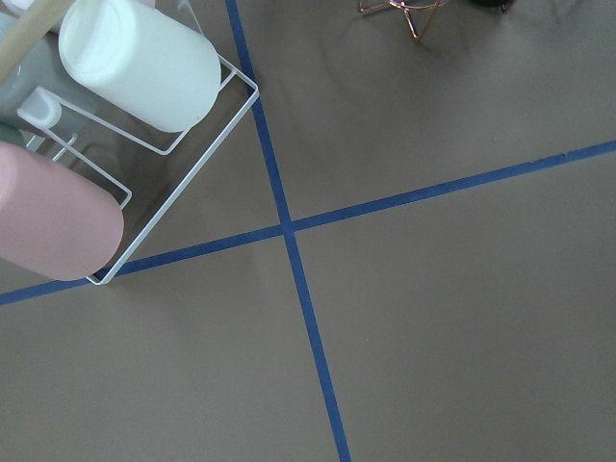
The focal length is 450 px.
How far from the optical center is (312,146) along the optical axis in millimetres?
423

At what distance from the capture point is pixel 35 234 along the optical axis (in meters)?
0.28

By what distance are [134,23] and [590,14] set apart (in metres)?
0.42

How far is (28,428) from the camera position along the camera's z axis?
40.3 cm

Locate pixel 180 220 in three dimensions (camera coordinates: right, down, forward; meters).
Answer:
(-0.119, -0.012, 0.418)

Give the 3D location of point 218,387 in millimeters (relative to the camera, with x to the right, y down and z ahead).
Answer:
(-82, 139, 405)

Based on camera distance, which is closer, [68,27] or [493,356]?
[68,27]

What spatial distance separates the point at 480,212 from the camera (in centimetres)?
41.6

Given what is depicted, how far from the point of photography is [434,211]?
0.42 m

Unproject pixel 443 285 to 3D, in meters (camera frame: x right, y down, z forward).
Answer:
(0.124, 0.048, 0.411)

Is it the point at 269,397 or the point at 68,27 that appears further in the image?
the point at 269,397

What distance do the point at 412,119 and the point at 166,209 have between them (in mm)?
245

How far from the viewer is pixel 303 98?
42.7 cm

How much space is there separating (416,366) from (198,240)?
230mm

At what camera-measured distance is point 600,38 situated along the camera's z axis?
1.412 ft

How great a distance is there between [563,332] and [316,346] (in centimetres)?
22.6

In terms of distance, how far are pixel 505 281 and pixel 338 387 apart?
7.13 inches

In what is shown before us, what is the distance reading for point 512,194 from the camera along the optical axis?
0.42 meters

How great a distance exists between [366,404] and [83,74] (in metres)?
0.34

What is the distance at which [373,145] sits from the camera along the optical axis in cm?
42.3

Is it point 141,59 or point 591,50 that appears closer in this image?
point 141,59
